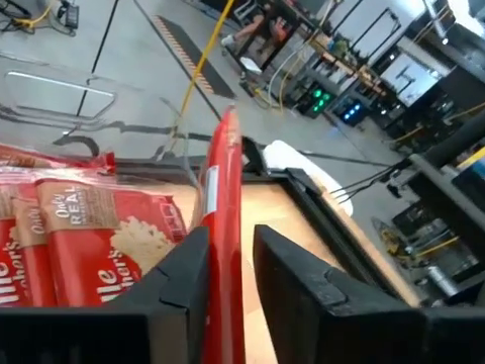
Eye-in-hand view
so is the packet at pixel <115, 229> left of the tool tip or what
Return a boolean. True
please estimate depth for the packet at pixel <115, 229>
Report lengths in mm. 186 mm.
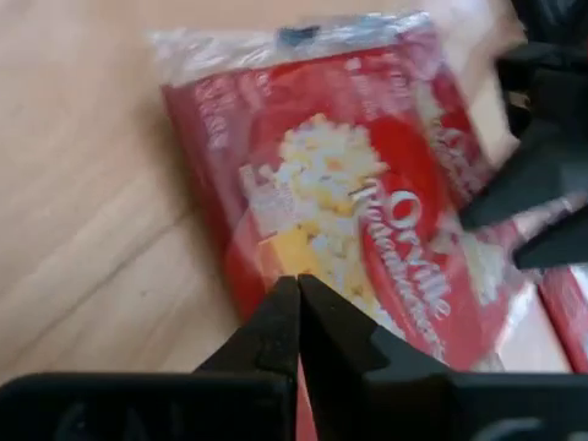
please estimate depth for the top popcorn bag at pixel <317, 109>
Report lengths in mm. 127 mm.
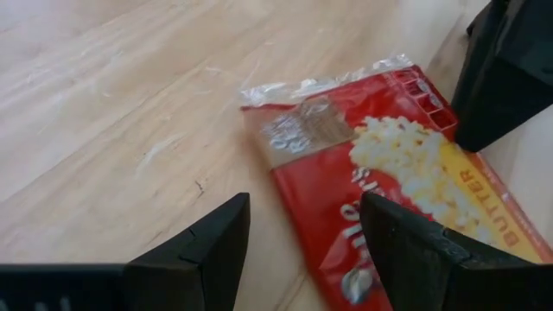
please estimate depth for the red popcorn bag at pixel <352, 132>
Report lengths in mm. 130 mm.
